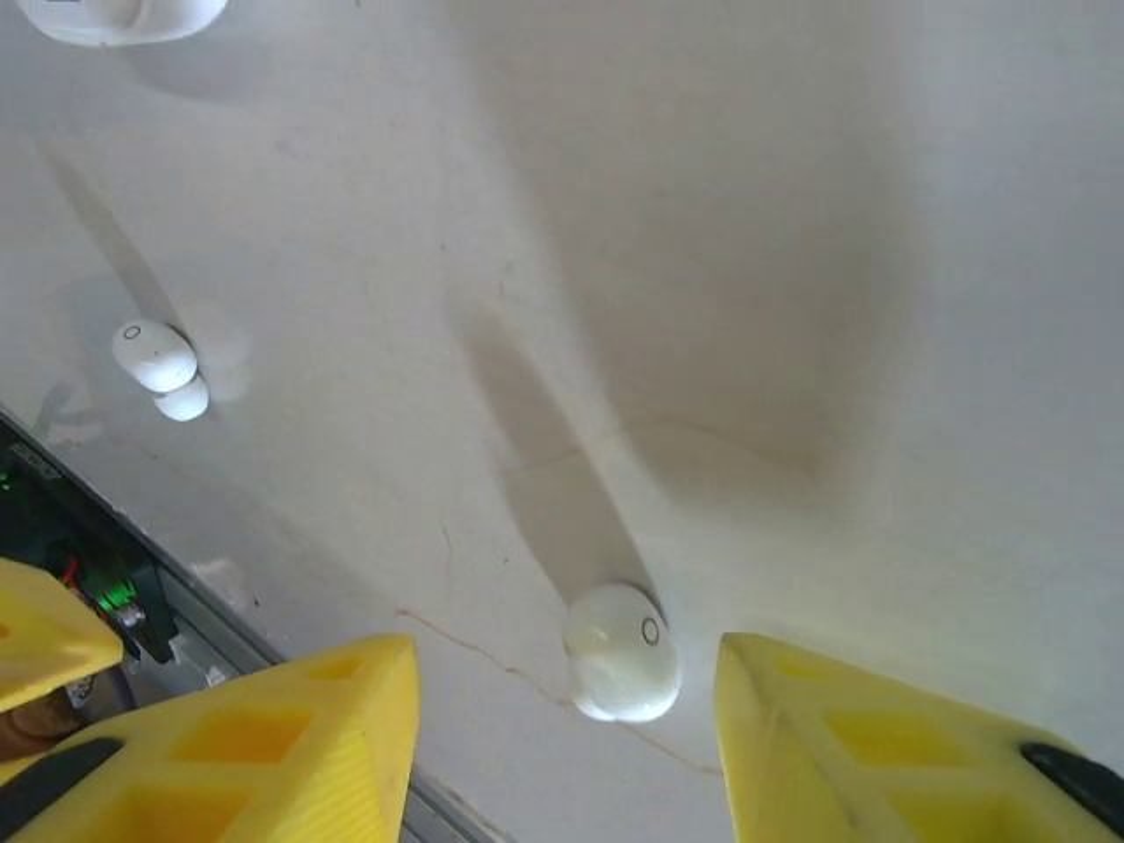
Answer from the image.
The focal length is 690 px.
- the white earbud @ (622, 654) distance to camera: 4.1 in
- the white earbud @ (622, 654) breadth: 0.6 in
